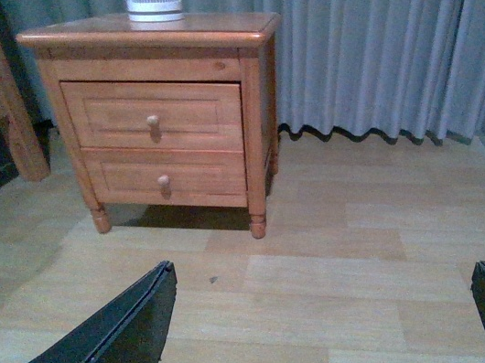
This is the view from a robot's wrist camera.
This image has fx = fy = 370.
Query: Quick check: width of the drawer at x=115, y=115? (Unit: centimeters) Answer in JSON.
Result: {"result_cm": 14.1}
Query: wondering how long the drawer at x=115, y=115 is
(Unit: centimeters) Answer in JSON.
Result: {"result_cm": 36.8}
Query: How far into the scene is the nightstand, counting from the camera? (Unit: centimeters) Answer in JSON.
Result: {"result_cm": 76.6}
